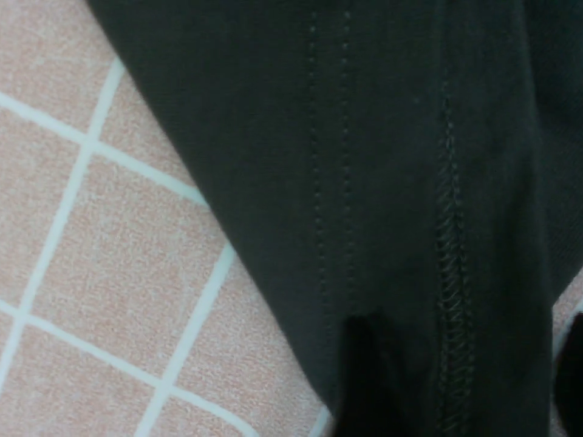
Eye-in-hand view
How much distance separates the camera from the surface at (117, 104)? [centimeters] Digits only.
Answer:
11.8
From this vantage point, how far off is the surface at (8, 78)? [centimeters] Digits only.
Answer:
11.8
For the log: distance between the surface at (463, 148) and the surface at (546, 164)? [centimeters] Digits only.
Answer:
1.7
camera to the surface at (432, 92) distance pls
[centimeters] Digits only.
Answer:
11.3
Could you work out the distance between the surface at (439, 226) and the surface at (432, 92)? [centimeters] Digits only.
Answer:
2.8
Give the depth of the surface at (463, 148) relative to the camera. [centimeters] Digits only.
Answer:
11.4
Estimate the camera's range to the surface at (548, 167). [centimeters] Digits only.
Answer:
11.4
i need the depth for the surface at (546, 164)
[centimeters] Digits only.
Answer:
11.4
